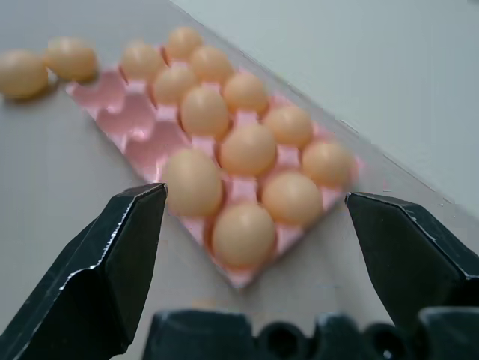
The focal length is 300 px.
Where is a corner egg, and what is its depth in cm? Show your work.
Location: (63, 56)
Edge pixels: (69, 80), (73, 38)
Size in pixels = √((73 − 69)² + (80 − 38)²) = 42 px
Physical size ≈ 4.1 cm
Distance = focal length × physical size ÷ size in pixels = 300 × 4.1 ÷ 42 = 29.3 cm
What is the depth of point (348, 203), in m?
0.105
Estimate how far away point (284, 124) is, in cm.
23.2
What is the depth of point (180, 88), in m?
0.249
